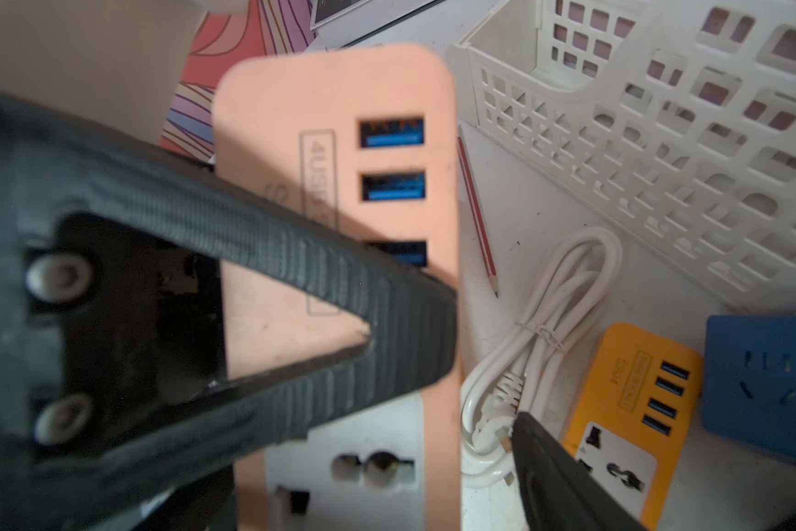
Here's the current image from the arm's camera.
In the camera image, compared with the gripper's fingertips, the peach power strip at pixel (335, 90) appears higher.
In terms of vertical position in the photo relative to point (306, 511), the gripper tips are further up.
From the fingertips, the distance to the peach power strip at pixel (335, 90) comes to 8.9 cm.
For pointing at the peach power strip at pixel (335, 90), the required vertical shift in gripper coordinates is up.
